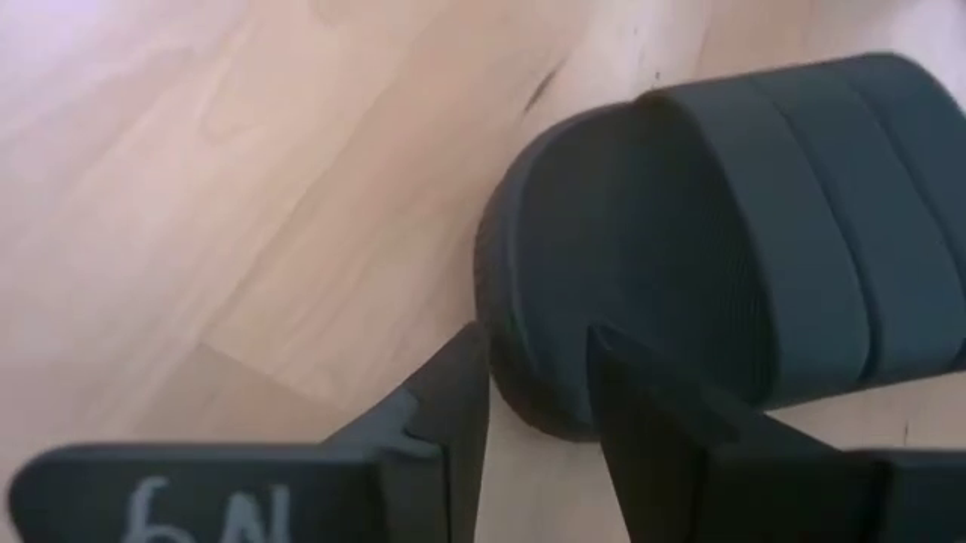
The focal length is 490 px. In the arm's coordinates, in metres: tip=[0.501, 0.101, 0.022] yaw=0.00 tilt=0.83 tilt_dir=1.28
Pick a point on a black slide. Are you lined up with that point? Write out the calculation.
Black slide: at (740, 257)
Spot straight below the gripper: (518, 357)
Offset right in the picture ≈ 0.042 m
Offset up in the picture ≈ 0.018 m
Picture right, in the arm's axes = (cos(yaw), sin(yaw)) = (cos(0.00), sin(0.00)) = (1.000, 0.000)
Picture up, in the arm's axes = (-sin(yaw), cos(yaw)) = (0.000, 1.000)
Move = offset right × picture right + offset up × picture up = 0.042 × (1.000, 0.000) + 0.018 × (0.000, 1.000) = (0.042, 0.018) m
Target = tip + move = (0.501, 0.101) + (0.042, 0.018) = (0.543, 0.119) m
Distance to move = √(0.042² + 0.018²) = 0.046 m
Lined up (within 0.02 m)? 0.046 ≥ 0.02, so no
